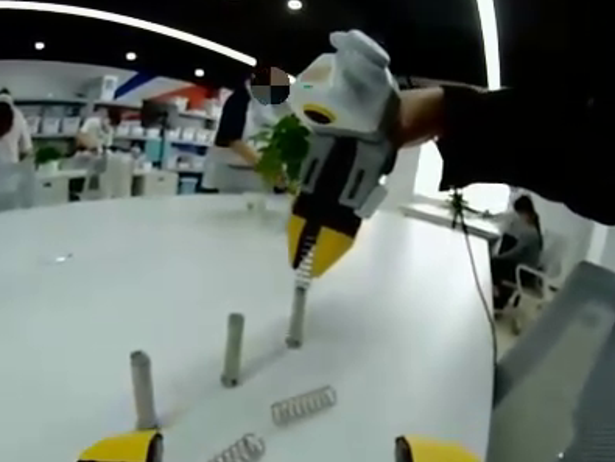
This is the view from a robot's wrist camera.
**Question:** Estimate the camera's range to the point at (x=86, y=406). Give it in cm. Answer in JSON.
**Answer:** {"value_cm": 16.4}

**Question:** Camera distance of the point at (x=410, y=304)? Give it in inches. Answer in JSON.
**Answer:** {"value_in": 18.6}

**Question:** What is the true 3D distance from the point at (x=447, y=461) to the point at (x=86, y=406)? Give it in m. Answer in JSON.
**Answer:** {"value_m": 0.220}

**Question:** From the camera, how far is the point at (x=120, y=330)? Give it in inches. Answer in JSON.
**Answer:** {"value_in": 10.7}

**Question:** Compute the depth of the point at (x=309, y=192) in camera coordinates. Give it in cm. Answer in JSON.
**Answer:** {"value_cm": 29.7}

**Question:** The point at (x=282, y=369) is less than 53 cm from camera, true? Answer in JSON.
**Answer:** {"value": true}

